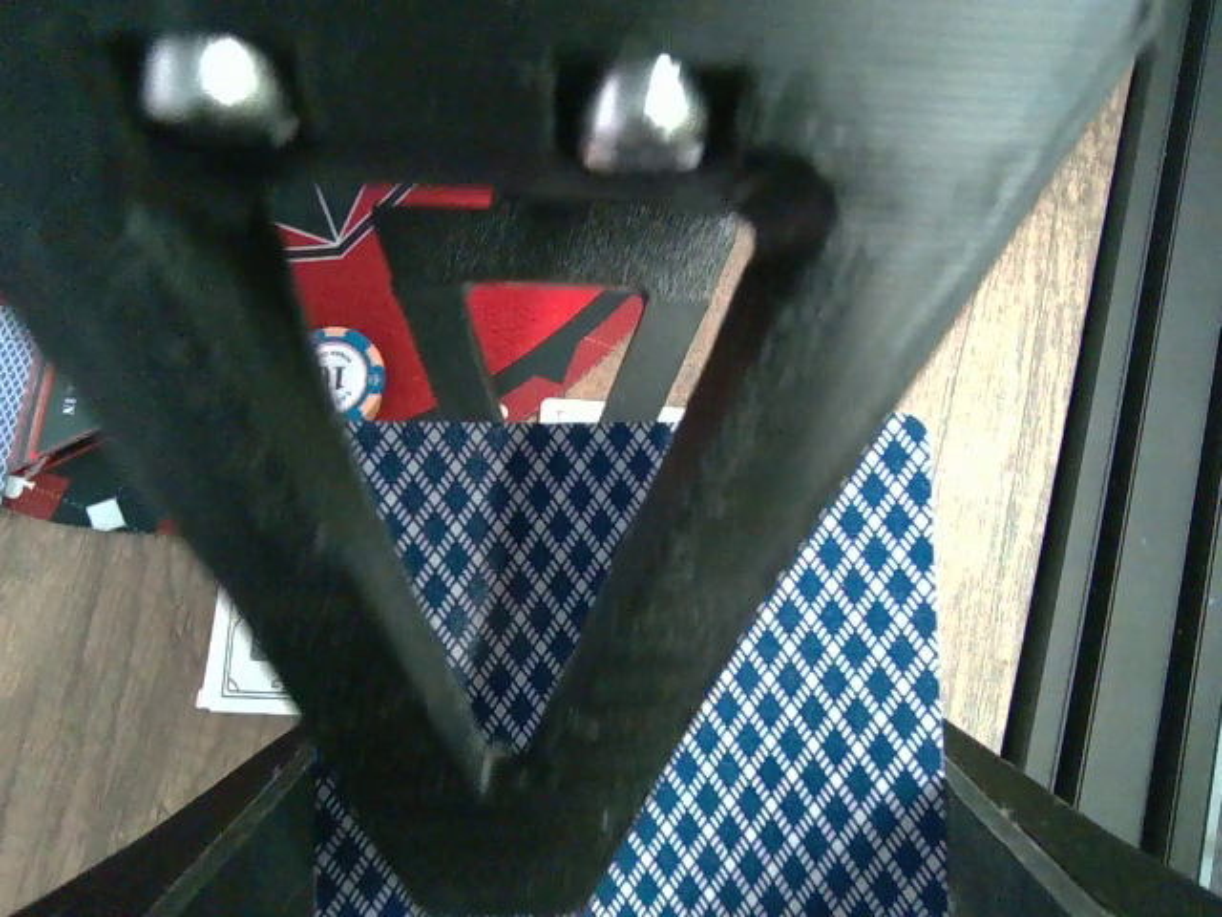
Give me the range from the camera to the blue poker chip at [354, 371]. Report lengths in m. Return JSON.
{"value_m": 0.272}
